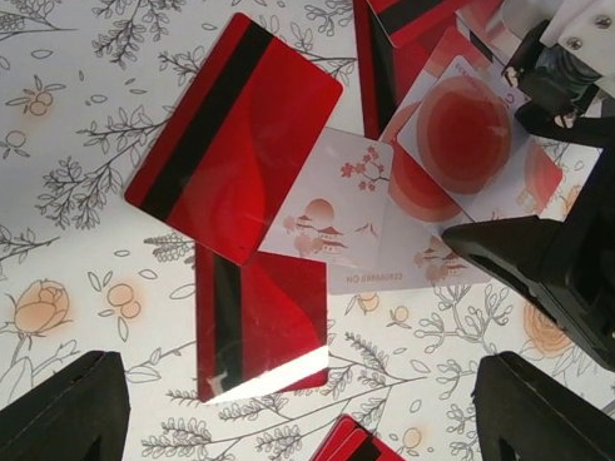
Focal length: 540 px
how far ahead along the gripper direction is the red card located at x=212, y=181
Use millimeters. Something like 115 millimeters.
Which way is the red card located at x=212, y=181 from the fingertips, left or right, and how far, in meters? 0.034 meters to the left, more or less.
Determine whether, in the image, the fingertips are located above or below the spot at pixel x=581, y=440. In the image, the fingertips are above the spot at pixel x=581, y=440.
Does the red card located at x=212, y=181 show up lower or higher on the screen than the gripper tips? In the picture, the red card located at x=212, y=181 appears higher than the gripper tips.
